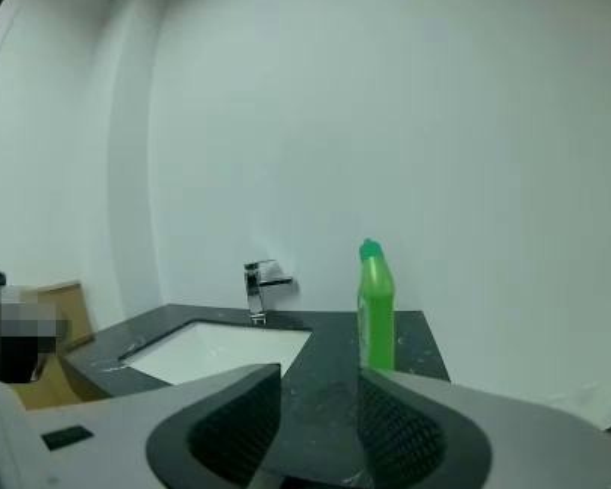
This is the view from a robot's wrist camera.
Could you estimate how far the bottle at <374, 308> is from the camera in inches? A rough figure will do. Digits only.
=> 11
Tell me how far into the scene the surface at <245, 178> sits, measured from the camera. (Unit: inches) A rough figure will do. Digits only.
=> 30
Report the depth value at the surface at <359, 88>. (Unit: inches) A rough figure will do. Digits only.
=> 25
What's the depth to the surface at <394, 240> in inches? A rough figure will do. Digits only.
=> 25
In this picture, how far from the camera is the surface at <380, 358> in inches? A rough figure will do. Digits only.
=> 11
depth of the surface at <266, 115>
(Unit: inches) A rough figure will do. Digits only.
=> 29
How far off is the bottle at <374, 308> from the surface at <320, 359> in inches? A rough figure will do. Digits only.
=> 9
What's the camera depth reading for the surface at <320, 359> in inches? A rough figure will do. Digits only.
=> 17
